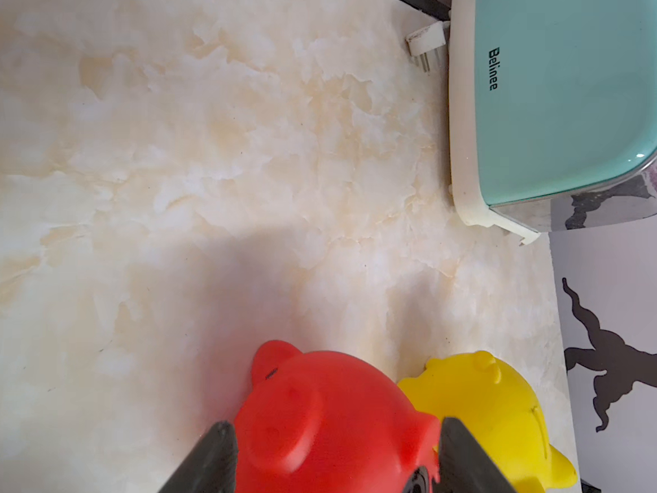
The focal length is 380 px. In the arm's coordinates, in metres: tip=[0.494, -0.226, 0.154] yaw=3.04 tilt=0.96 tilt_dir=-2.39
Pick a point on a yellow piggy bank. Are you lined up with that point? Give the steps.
Yellow piggy bank: pixel (469, 387)
Where the gripper would land if lowered straight down: (151, 375)
Error right in the image ≈ 0.210 m
Error up in the image ≈ -0.024 m
Image right, in the arm's axes = (cos(yaw), sin(yaw)) = (cos(3.04), sin(3.04)) = (-0.995, 0.101)
Image up, in the arm's axes = (-sin(yaw), cos(yaw)) = (-0.101, -0.995)
Move = error right × image right + error up × image up = 0.210 × (-0.995, 0.101) + (-0.024) × (-0.101, -0.995) = (-0.207, 0.045) m
New position = tip + move = (0.494, -0.226) + (-0.207, 0.045) = (0.287, -0.181) m
Distance to move = √((-0.207)² + 0.045²) = 0.212 m
Lined up (within 0.02 m)? 0.212 ≥ 0.02, so no
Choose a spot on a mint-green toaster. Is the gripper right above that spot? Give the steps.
Mint-green toaster: pixel (571, 86)
Where the gripper would land if lowered straight down: (151, 375)
Error right in the image ≈ 0.297 m
Error up in the image ≈ 0.214 m
Image right, in the arm's axes = (cos(yaw), sin(yaw)) = (cos(3.04), sin(3.04)) = (-0.995, 0.101)
Image up, in the arm's axes = (-sin(yaw), cos(yaw)) = (-0.101, -0.995)
Move = error right × image right + error up × image up = 0.297 × (-0.995, 0.101) + 0.214 × (-0.101, -0.995) = (-0.317, -0.183) m
New position = tip + move = (0.494, -0.226) + (-0.317, -0.183) = (0.177, -0.409) m
Distance to move = √((-0.317)² + (-0.183)²) = 0.366 m
Lined up (within 0.02 m)? 0.366 ≥ 0.02, so no
